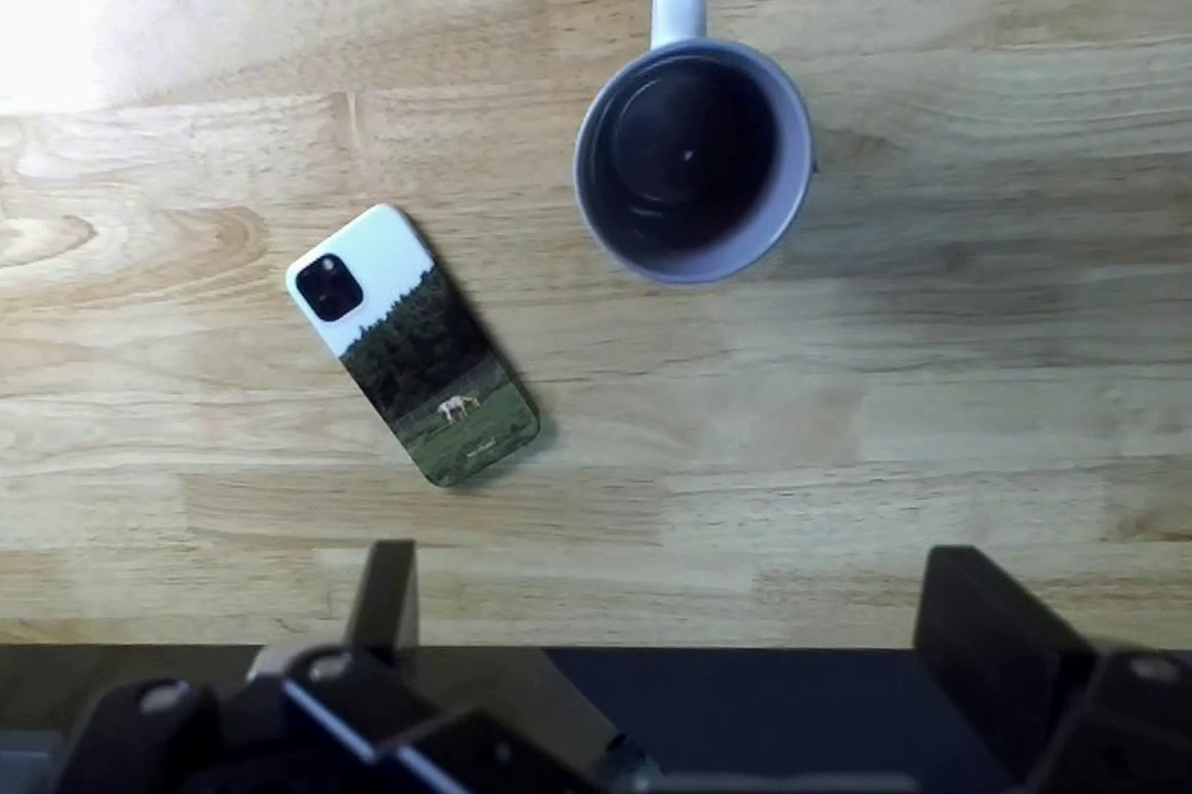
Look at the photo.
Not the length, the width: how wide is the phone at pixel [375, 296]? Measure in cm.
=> I'd put it at 7 centimetres.
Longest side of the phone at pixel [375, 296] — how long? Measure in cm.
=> I'd say 15 centimetres.
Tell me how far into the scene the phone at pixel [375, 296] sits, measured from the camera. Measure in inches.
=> I'd estimate 19 inches.
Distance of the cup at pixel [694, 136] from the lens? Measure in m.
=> That's 0.44 metres.
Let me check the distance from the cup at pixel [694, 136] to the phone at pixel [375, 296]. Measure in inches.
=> 7 inches
